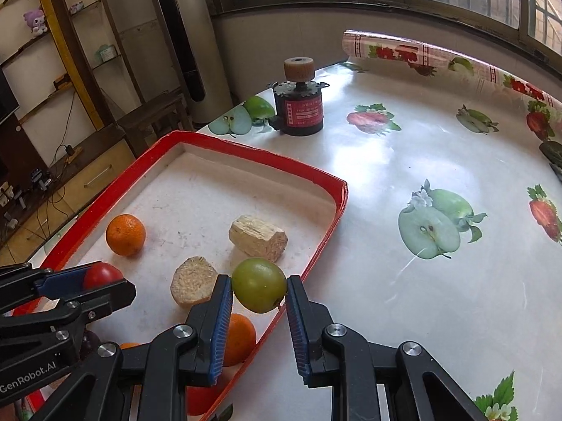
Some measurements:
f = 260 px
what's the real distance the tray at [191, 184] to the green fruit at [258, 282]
167mm
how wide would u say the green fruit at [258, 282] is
26mm
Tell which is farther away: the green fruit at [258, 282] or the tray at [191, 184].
the tray
